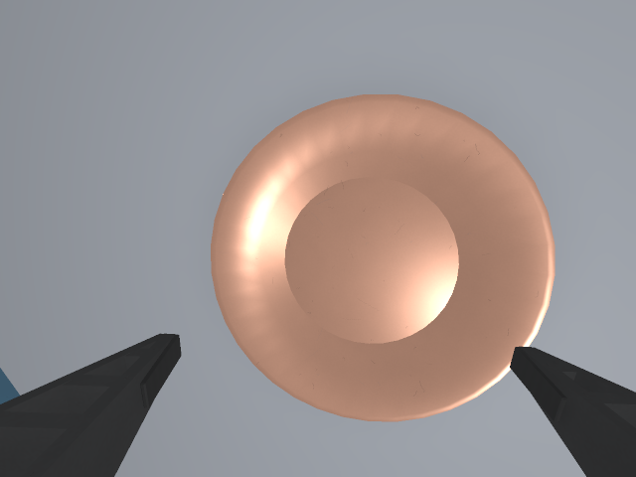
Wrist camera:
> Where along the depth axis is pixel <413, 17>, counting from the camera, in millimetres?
149 millimetres
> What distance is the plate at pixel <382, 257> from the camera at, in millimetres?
168 millimetres
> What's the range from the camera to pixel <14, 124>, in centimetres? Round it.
20 centimetres
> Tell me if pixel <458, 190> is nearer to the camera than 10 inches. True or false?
true
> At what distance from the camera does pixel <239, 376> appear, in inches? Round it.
8 inches
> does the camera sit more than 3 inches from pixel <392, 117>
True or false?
true
